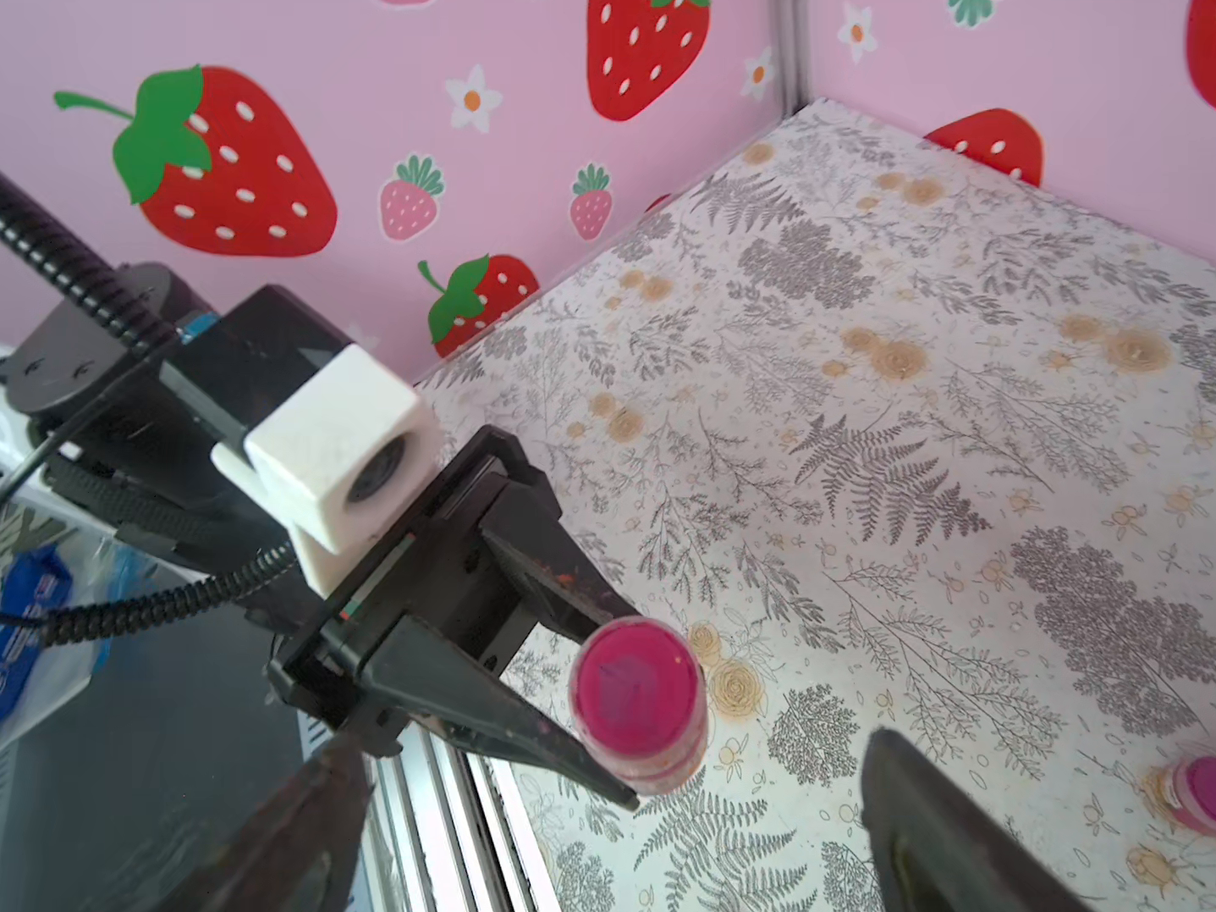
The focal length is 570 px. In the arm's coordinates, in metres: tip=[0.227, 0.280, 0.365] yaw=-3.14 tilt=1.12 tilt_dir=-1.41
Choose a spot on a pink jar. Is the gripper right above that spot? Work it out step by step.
Pink jar: at (633, 680)
Spot straight below the gripper: (675, 805)
Error right in the image ≈ -0.005 m
Error up in the image ≈ 0.023 m
Image right, in the arm's axes = (cos(yaw), sin(yaw)) = (cos(-3.14), sin(-3.14)) = (-1.000, -0.002)
Image up, in the arm's axes = (-sin(yaw), cos(yaw)) = (0.002, -1.000)
Move = error right · image right + error up · image up = -0.005 · (-1.000, -0.002) + 0.023 · (0.002, -1.000) = (0.005, -0.023) m
New position = tip + move = (0.227, 0.280) + (0.005, -0.023) = (0.232, 0.257) m
Distance to move = √(0.005² + (-0.023)²) = 0.024 m
Lined up (within 0.02 m)? 0.024 ≥ 0.02, so no
